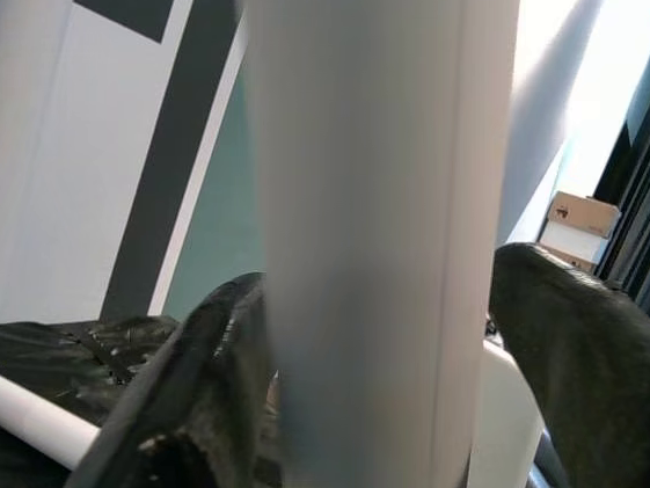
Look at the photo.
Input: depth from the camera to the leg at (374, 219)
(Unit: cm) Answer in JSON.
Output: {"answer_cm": 6.0}
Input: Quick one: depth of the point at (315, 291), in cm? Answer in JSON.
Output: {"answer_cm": 6.7}
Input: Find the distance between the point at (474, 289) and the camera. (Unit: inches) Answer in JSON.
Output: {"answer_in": 2.7}
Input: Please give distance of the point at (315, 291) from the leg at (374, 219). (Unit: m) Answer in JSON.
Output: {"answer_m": 0.014}
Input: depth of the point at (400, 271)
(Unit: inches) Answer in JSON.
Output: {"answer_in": 2.4}
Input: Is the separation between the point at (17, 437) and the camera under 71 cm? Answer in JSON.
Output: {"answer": true}
